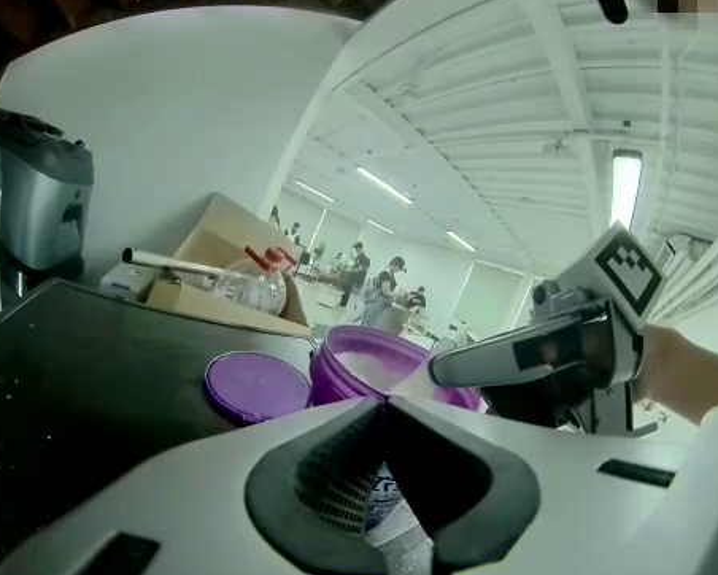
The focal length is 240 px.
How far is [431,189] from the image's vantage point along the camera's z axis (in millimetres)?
3668

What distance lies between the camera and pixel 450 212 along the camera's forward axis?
159.96 inches

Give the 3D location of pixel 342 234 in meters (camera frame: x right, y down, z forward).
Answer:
(-0.371, -1.160, 5.168)

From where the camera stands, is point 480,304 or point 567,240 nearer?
point 567,240

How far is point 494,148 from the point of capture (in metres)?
1.99

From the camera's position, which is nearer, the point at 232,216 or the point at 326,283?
the point at 232,216

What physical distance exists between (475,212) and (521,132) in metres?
2.17

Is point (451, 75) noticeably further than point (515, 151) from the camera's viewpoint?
No

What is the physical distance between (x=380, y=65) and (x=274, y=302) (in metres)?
2.06

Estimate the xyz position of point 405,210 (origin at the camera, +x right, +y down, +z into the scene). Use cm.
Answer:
(93.8, -156.9, 467.1)

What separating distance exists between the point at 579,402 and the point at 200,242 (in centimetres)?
130.9

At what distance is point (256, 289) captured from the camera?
30.34 inches

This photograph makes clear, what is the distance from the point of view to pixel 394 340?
306mm

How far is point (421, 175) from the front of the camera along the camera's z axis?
10.897 ft

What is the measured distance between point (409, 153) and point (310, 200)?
296.3 centimetres

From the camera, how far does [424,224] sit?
4.55 meters

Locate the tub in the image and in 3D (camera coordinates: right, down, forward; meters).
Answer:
(361,358), at (0.002, 0.089, 0.296)

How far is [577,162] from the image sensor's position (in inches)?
58.24
